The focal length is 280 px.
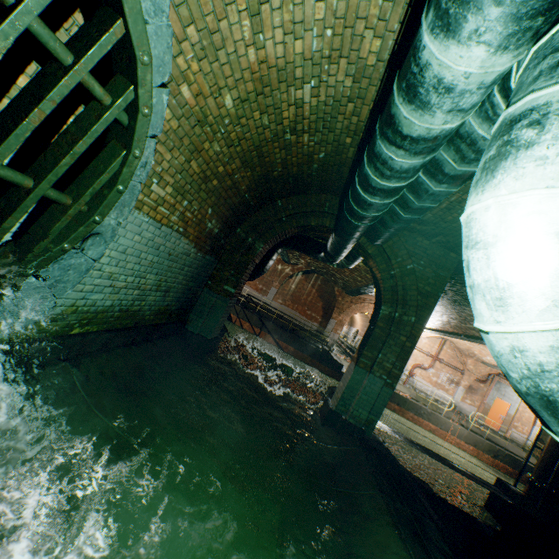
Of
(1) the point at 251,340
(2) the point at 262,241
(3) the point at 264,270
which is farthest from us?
(1) the point at 251,340

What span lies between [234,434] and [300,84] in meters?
4.90

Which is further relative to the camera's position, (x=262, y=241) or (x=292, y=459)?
(x=262, y=241)

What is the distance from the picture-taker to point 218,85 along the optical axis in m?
2.89

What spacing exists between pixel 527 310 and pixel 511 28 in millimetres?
1339

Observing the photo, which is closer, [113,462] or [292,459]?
[113,462]

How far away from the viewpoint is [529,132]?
115 centimetres

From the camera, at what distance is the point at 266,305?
2125 cm

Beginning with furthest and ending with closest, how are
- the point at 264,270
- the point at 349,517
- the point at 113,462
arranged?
1. the point at 264,270
2. the point at 349,517
3. the point at 113,462

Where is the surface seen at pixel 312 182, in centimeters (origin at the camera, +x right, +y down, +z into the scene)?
(68, -202, 579)

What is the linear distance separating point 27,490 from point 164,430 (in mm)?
1508

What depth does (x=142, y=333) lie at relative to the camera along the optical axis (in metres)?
4.66

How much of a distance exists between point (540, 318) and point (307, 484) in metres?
3.90

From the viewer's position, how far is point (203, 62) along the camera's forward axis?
8.49 feet

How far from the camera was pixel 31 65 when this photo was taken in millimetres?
1733

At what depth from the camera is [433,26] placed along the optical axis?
1526mm

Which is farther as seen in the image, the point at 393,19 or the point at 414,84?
the point at 393,19

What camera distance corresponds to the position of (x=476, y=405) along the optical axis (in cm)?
1962

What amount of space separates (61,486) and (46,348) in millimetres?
1350

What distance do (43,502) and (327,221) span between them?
605 cm

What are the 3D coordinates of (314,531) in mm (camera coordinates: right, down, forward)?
(379, 2770, 3072)

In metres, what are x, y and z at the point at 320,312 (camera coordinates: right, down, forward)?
(3.06, 2.47, 21.06)

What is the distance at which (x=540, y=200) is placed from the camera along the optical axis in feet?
3.46
